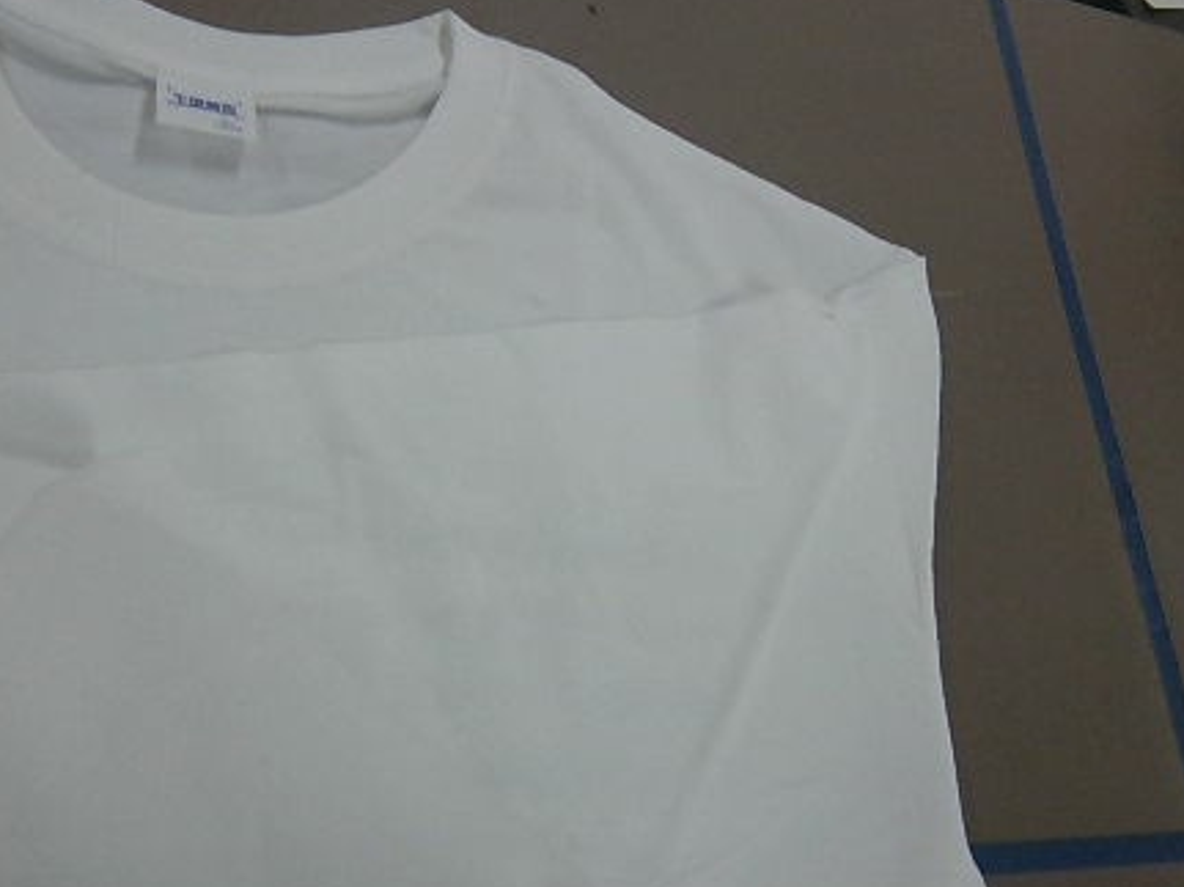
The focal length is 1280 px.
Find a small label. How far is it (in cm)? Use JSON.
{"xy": [193, 105], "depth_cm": 40.0}
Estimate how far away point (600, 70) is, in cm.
48.0
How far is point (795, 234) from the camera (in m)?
0.48
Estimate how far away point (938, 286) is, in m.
0.51
